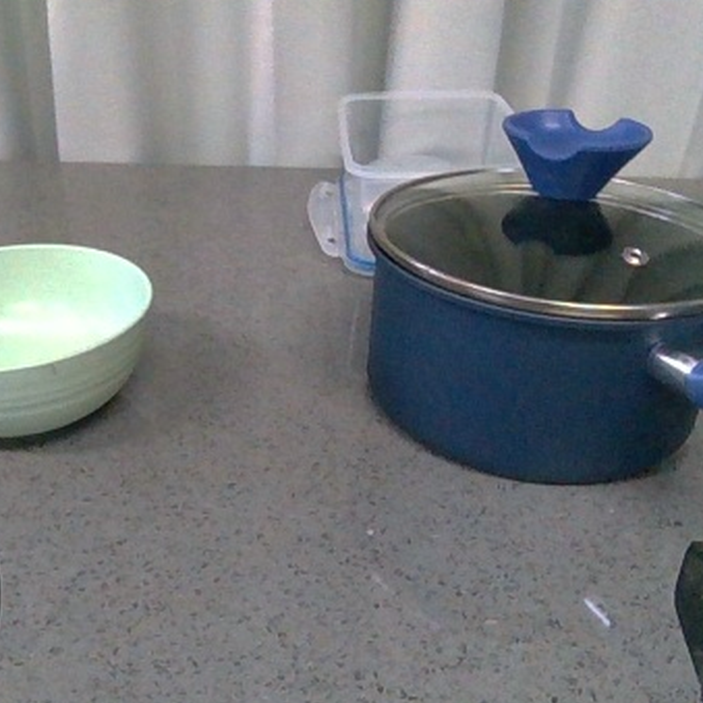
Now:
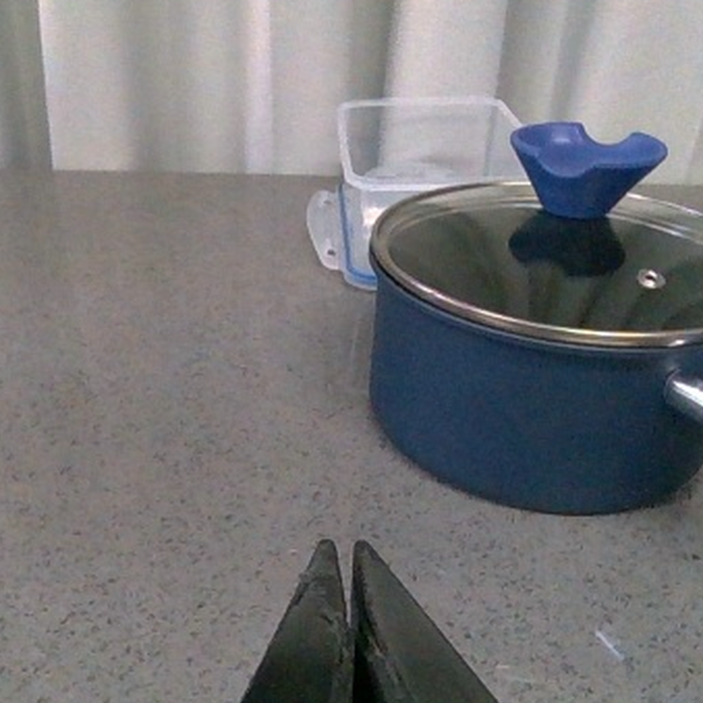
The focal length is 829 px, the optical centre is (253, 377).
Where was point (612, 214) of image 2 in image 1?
[601, 199]
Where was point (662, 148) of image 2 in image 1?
[648, 132]
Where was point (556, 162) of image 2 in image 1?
[546, 146]
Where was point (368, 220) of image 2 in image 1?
[367, 207]
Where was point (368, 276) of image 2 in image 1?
[367, 262]
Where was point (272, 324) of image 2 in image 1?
[274, 308]
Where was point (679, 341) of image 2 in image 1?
[661, 313]
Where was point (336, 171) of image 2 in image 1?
[337, 162]
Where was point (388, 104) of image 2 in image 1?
[389, 98]
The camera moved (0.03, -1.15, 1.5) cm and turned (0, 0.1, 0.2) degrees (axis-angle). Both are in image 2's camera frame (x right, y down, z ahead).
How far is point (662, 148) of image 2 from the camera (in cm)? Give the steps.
Same point in image 1: (648, 132)
Lens distortion: small
Without the rotation = (648, 132) rotated by (0, -0.1, -0.2) degrees = (645, 131)
Parallax in x = 645 − 662 = -17 px
Pixels from centre = 645 − 253 = 392 px
Depth = (focal length × move right − pixels from centre × move ahead) / parallax = (829 × 0.03 − 392 × 1.5) / (-17) = (24.87 − 588) / (-17) = -563.13 / (-17) = 33.1 cm
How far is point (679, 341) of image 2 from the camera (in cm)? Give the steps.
Same point in image 1: (661, 313)
Lens distortion: small
Without the rotation = (661, 313) rotated by (0, -0.1, -0.2) degrees = (659, 312)
Parallax in y = 312 − 341 = -29 px
Pixels from centre = 312 − 377 = -65 px
Depth = (focal length × move down − pixels from centre × move ahead) / parallax = (829 × (-1.15) − (-65) × 1.5) / (-29) = (-953.35 − (-97.5)) / (-29) = -855.85 / (-29) = 29.5 cm
